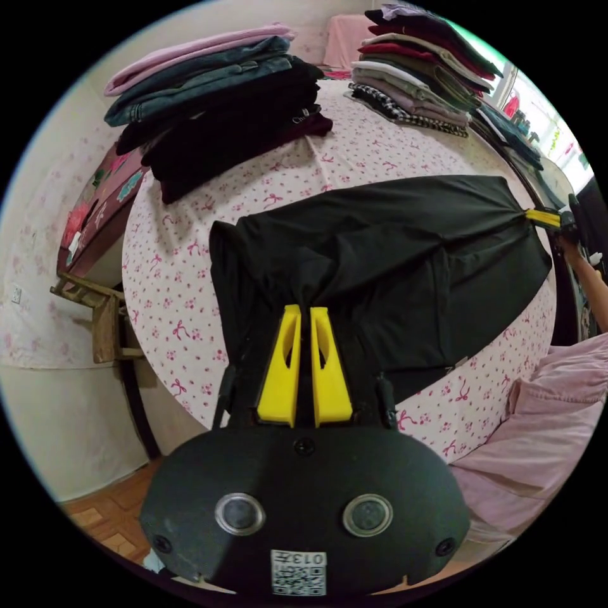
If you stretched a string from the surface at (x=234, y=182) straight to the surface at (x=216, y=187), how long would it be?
4 centimeters
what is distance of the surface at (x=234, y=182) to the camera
29 centimeters
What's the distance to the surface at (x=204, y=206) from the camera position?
28 centimeters
